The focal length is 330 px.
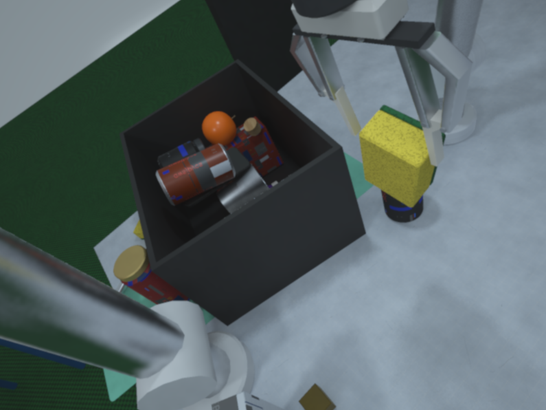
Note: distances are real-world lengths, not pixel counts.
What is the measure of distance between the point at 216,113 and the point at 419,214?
43.7 cm

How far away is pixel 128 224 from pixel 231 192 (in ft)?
1.285

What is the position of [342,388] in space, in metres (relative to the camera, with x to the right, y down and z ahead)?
(0.098, 0.259, 0.472)

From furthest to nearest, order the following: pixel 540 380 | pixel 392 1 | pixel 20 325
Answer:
pixel 540 380 > pixel 20 325 > pixel 392 1

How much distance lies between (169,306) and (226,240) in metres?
0.117

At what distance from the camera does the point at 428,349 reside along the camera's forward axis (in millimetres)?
463

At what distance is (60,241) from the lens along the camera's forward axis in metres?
2.096

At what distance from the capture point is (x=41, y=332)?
27.6cm

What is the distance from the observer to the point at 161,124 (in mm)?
725

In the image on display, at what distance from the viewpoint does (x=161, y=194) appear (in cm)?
68.4

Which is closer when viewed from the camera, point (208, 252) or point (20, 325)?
point (20, 325)

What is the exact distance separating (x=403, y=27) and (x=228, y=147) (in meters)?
0.547

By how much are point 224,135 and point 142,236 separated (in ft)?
1.080

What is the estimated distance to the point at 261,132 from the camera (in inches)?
28.27

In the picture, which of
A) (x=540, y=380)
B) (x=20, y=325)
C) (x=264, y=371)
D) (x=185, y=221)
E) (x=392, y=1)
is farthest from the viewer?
(x=185, y=221)

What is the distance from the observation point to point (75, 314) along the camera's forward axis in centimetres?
29.3

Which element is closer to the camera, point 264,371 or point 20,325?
point 20,325

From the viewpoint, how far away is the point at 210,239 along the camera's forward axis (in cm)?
44.4

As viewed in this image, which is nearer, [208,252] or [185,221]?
[208,252]

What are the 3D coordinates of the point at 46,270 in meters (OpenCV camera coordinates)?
(-0.188, 0.054, 0.276)

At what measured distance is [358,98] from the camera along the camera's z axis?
2.770ft

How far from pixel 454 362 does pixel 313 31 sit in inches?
17.54

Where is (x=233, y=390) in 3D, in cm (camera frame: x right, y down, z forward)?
(-5.9, 27.2, 48.9)
